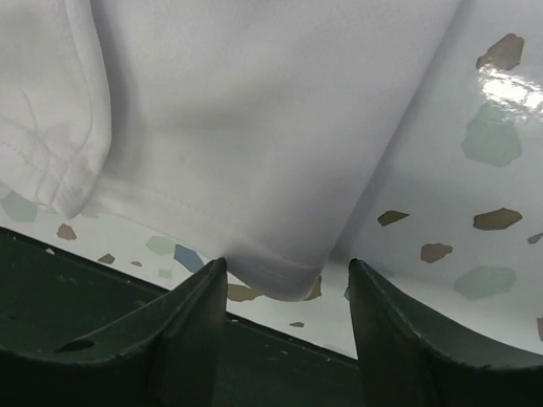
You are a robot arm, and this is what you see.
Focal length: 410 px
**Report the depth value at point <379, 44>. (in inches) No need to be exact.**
4

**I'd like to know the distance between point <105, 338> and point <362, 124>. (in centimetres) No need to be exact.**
8

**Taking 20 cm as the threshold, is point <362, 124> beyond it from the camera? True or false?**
false

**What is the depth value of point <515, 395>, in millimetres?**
43

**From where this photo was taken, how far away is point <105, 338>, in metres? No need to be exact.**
0.08

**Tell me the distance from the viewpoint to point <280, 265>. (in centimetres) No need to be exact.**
15

